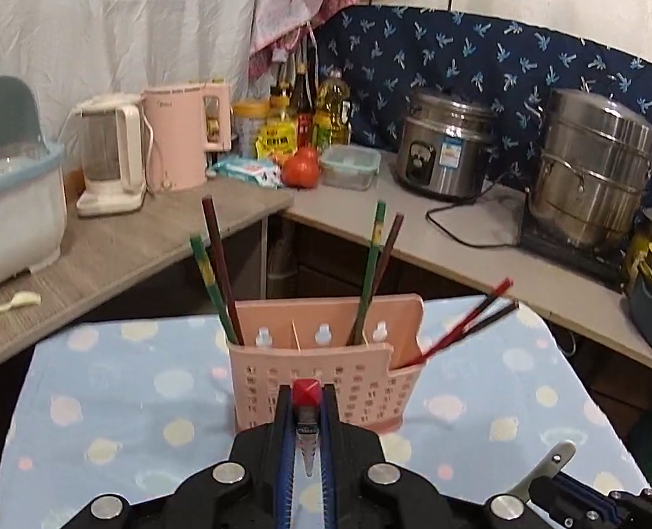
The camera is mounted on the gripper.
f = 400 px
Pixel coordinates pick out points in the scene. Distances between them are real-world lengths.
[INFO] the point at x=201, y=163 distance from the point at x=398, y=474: 0.873 m
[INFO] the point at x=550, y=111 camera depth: 0.723 m
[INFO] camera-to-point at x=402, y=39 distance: 1.119 m
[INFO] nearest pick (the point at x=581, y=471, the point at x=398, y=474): The point at x=398, y=474
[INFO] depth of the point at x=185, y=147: 0.797 m
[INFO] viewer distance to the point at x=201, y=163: 0.849 m
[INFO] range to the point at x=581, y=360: 0.730 m
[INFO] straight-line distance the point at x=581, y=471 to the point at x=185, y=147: 0.898 m
